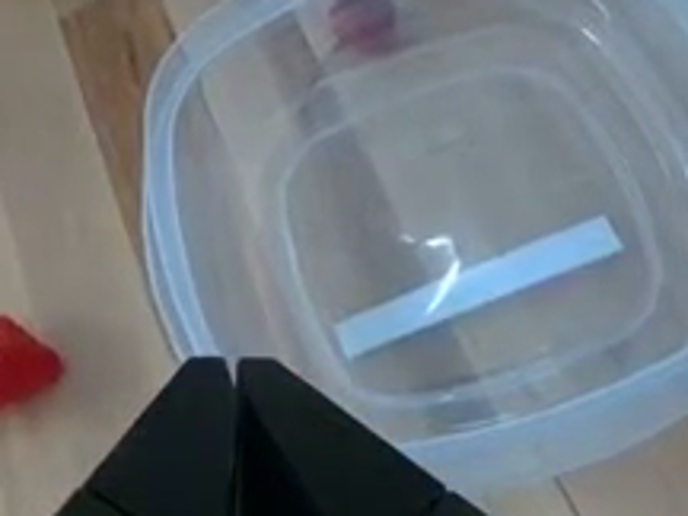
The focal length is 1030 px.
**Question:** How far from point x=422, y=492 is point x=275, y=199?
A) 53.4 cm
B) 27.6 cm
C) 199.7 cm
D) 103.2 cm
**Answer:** B) 27.6 cm

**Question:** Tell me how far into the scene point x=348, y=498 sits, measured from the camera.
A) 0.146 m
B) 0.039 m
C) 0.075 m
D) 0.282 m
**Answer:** C) 0.075 m

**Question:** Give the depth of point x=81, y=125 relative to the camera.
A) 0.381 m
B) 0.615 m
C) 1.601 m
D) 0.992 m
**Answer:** A) 0.381 m

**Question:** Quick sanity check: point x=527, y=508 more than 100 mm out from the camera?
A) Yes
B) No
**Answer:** A) Yes

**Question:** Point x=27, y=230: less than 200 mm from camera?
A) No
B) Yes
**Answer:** A) No

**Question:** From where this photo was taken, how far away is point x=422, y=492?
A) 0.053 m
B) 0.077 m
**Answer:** B) 0.077 m

